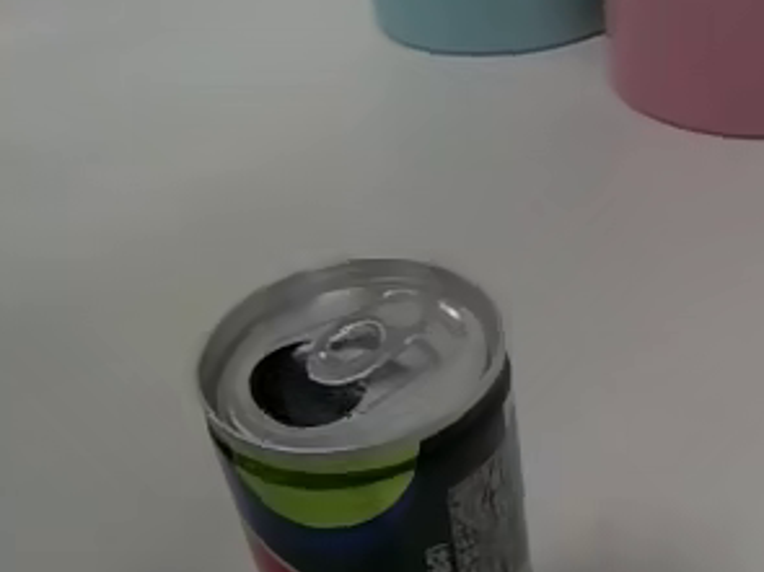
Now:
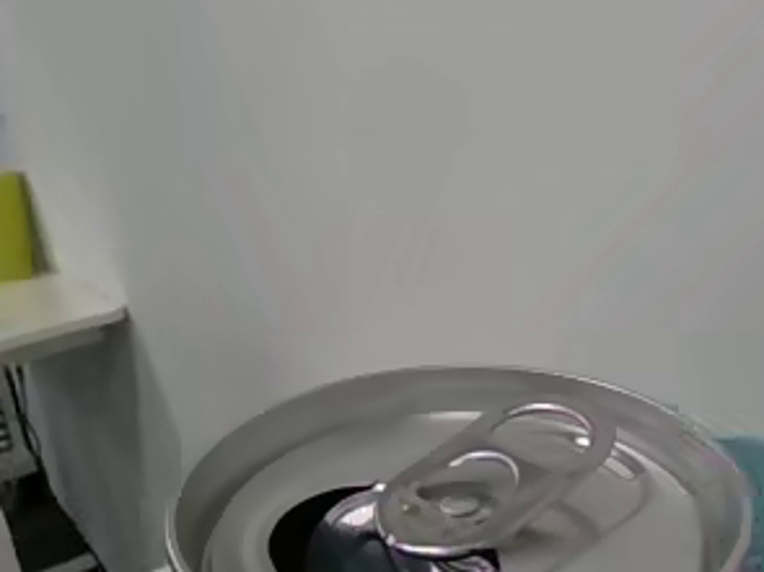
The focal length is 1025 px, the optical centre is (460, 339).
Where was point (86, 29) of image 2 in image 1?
out of view
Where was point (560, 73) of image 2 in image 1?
out of view
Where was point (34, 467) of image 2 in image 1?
out of view
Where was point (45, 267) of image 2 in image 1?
out of view
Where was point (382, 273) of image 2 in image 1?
out of view
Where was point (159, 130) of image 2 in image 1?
out of view
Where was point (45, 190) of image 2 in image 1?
out of view
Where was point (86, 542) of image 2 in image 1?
out of view
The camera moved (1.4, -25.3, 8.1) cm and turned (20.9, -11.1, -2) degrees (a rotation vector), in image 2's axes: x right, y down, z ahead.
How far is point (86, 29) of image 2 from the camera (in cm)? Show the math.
Same point in image 1: out of view, so can't triangulate
Depth by eye ≈ 128.0 cm
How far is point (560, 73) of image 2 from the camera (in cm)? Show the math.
Same point in image 1: out of view, so can't triangulate
Depth by eye ≈ 57.4 cm
